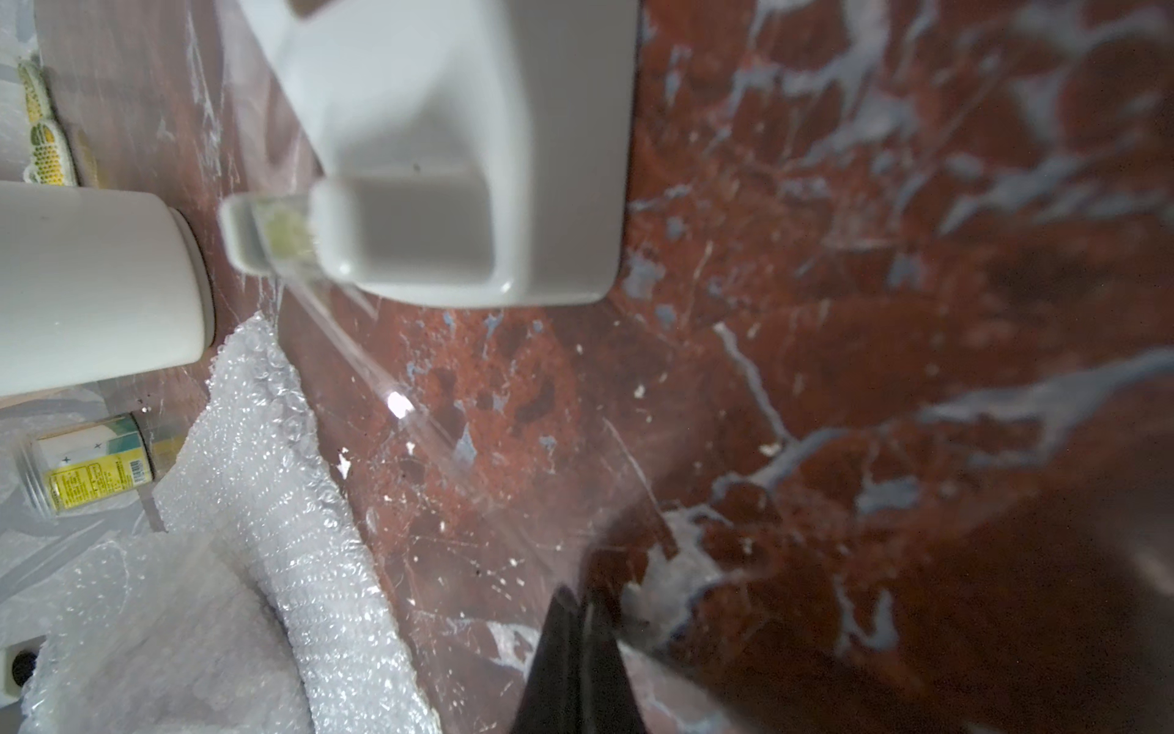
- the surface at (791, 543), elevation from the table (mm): 0
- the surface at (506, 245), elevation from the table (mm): 26
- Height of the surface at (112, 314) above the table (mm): 37
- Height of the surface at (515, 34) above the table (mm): 27
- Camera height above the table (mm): 68
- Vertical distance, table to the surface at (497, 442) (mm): 0
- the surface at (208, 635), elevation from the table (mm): 35
